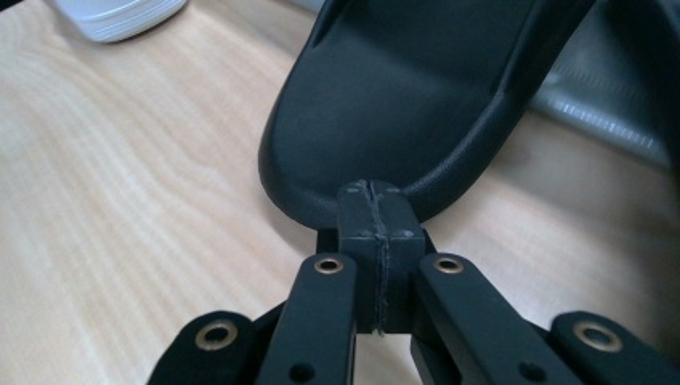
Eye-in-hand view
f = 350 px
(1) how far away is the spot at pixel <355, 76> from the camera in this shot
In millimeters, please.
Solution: 157 mm.
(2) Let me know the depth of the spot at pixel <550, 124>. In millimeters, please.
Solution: 150 mm.
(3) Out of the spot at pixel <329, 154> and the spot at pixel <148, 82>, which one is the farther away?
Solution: The spot at pixel <148, 82>.
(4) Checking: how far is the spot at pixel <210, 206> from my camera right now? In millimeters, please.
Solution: 155 mm.
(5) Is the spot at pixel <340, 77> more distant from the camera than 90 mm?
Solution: Yes.
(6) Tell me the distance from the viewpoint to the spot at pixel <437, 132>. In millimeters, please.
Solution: 118 mm.
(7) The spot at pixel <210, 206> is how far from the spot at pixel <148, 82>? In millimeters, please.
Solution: 113 mm.
